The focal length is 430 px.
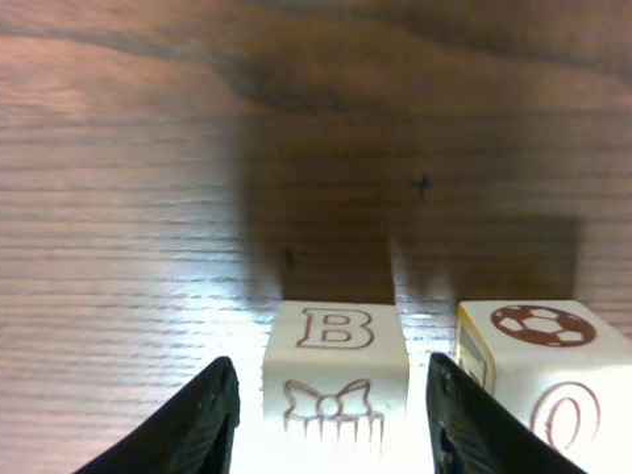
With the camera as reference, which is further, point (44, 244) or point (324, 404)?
point (44, 244)

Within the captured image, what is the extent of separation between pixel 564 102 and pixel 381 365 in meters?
0.072

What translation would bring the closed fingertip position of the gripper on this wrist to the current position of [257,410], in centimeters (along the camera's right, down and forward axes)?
(-1.8, 1.5, 2.8)

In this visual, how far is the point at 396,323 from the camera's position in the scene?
9.9cm

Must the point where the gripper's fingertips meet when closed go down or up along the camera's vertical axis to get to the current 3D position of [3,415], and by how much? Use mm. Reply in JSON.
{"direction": "down", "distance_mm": 19}

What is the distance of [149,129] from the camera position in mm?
104

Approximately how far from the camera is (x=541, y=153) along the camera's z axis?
9.9cm

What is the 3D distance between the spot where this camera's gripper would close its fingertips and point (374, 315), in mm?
21

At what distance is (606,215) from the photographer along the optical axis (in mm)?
102

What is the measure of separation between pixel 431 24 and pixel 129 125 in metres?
0.074

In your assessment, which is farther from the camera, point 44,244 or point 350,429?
point 44,244

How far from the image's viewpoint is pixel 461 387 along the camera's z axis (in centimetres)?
7.7

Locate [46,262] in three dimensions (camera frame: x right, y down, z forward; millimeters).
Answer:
(-72, 7, 115)

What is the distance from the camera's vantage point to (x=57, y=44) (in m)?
0.100

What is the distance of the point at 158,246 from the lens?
4.40 inches

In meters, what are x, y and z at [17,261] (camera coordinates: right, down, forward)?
(-0.080, 0.007, 0.116)

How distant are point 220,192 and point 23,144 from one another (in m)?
0.051

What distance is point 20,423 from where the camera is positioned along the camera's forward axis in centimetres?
13.0

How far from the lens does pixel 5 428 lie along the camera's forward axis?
0.131 meters

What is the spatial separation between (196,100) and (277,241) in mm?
39

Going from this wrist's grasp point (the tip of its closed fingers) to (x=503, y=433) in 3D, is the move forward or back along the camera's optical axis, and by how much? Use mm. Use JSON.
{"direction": "back", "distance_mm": 33}

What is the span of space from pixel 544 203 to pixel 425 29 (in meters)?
0.050

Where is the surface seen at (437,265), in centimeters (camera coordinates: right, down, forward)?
(3.1, 0.7, 10.8)

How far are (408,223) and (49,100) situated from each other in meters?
0.093

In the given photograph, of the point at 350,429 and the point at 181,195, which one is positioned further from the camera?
the point at 181,195
